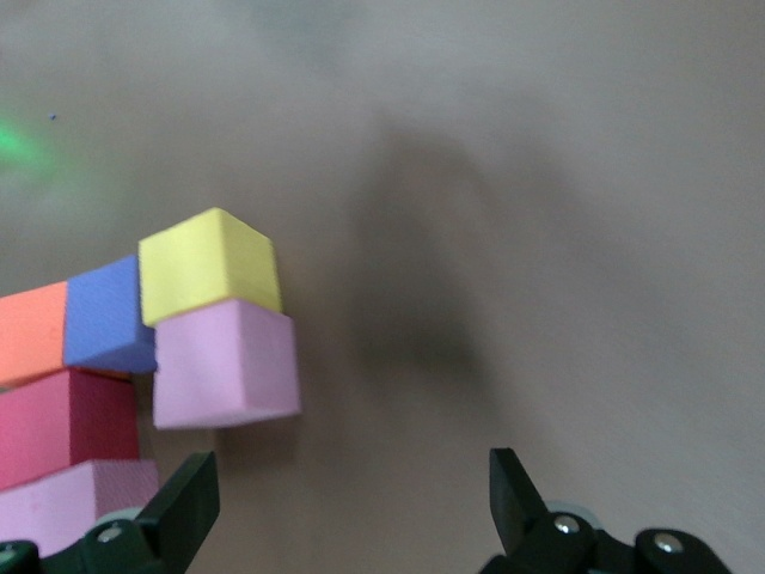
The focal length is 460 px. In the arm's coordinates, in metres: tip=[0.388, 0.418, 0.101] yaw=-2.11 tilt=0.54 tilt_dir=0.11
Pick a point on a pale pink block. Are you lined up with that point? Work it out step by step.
Pale pink block: pixel (49, 511)
Spot straight below the gripper: (429, 447)
Gap right in the picture ~ -0.202 m
Gap up in the picture ~ -0.030 m
Picture right, in the arm's axes = (cos(yaw), sin(yaw)) = (cos(-2.11), sin(-2.11)) = (-0.513, -0.858)
Picture up, in the arm's axes = (-sin(yaw), cos(yaw)) = (0.858, -0.513)
Move = gap right * picture right + gap up * picture up = -0.202 * (-0.513, -0.858) + (-0.030) * (0.858, -0.513) = (0.078, 0.189) m
Goal = tip + move = (0.388, 0.418) + (0.078, 0.189) = (0.466, 0.607) m
Distance to move = sqrt(0.078**2 + 0.189**2) = 0.204 m
Lined up (within 0.02 m)? 0.204 >= 0.02, so no
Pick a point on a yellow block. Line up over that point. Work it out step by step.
Yellow block: pixel (210, 257)
Spot straight below the gripper: (429, 447)
Gap right in the picture ~ -0.111 m
Gap up in the picture ~ 0.110 m
Picture right, in the arm's axes = (cos(yaw), sin(yaw)) = (cos(-2.11), sin(-2.11)) = (-0.513, -0.858)
Picture up, in the arm's axes = (-sin(yaw), cos(yaw)) = (0.858, -0.513)
Move = gap right * picture right + gap up * picture up = -0.111 * (-0.513, -0.858) + 0.110 * (0.858, -0.513) = (0.151, 0.039) m
Goal = tip + move = (0.388, 0.418) + (0.151, 0.039) = (0.539, 0.457) m
Distance to move = sqrt(0.151**2 + 0.039**2) = 0.156 m
Lined up before moving (within 0.02 m)? 0.156 >= 0.02, so no
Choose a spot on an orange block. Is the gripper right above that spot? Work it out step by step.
Orange block: pixel (30, 313)
Spot straight below the gripper: (429, 447)
Gap right in the picture ~ -0.254 m
Gap up in the picture ~ 0.089 m
Picture right, in the arm's axes = (cos(yaw), sin(yaw)) = (cos(-2.11), sin(-2.11)) = (-0.513, -0.858)
Picture up, in the arm's axes = (-sin(yaw), cos(yaw)) = (0.858, -0.513)
Move = gap right * picture right + gap up * picture up = -0.254 * (-0.513, -0.858) + 0.089 * (0.858, -0.513) = (0.207, 0.172) m
Goal = tip + move = (0.388, 0.418) + (0.207, 0.172) = (0.595, 0.590) m
Distance to move = sqrt(0.207**2 + 0.172**2) = 0.269 m
Lined up (within 0.02 m)? 0.269 >= 0.02, so no
